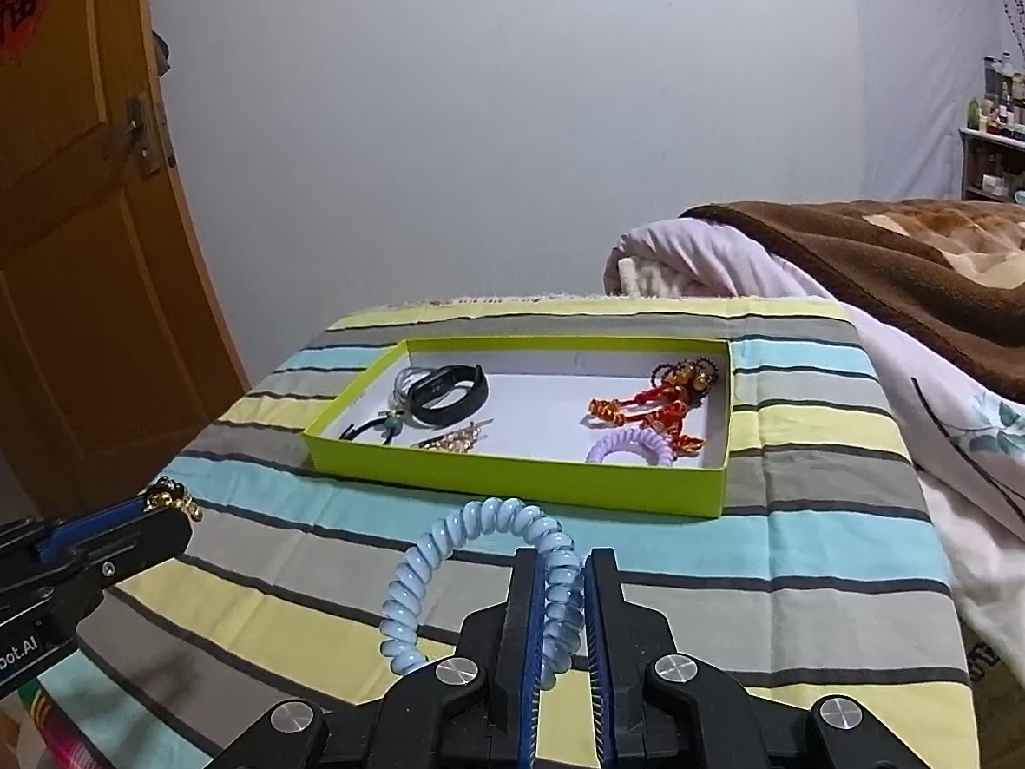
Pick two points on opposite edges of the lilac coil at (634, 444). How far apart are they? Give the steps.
Actual size ≈ 4.7 cm
Edges: (596, 443), (671, 446)
Size in pixels = √((671 − 596)² + (446 − 443)²) = 75 px
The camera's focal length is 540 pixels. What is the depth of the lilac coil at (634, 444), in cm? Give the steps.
Distance from the camera = focal length × actual size ÷ size in pixels = 540 × 4.7 ÷ 75 = 33.8 cm
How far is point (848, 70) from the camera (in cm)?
130.2
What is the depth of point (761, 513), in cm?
27.5
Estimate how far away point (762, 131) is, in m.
1.381
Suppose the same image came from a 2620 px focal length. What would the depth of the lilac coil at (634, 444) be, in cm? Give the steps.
Distance from the camera = focal length × actual size ÷ size in pixels = 2620 × 4.7 ÷ 75 = 164.2 cm
